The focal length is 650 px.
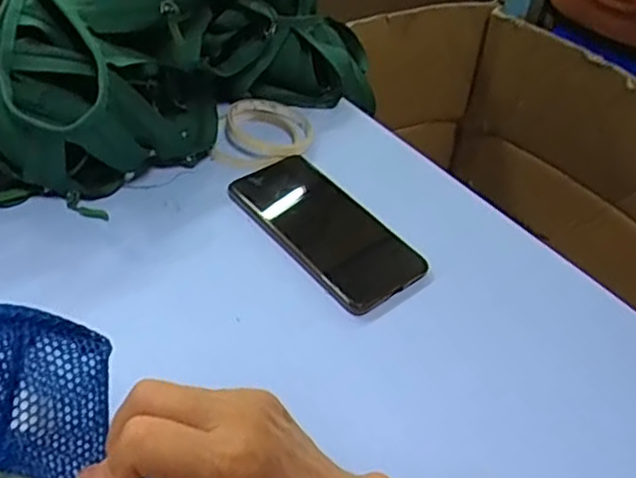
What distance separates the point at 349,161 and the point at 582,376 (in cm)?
30.5

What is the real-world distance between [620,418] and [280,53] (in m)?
0.457

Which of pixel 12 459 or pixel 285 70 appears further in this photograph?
pixel 285 70

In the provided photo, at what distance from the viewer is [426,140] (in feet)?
4.059

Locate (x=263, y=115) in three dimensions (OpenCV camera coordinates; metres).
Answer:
(-0.053, -0.120, 0.631)

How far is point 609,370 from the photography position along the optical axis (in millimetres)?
545

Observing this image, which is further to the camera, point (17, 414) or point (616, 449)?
point (616, 449)

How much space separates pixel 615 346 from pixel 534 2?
5.045ft

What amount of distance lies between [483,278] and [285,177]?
0.210 meters

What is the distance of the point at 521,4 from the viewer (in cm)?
188.7

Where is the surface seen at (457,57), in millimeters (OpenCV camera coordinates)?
(228, -298, 1060)

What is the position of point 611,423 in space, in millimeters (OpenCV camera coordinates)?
(262, 165, 577)

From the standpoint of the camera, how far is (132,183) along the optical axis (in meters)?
0.558

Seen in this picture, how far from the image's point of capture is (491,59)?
1.095 m

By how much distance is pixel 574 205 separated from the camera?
3.271 ft

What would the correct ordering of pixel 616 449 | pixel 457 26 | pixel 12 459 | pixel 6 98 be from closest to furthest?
pixel 12 459 < pixel 6 98 < pixel 616 449 < pixel 457 26

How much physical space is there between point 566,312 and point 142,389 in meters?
0.396

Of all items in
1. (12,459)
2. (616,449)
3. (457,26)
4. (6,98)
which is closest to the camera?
(12,459)

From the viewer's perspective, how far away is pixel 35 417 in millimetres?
268

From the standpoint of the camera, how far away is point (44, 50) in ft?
1.588

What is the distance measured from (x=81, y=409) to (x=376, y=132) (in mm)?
440

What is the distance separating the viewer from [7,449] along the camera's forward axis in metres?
0.260
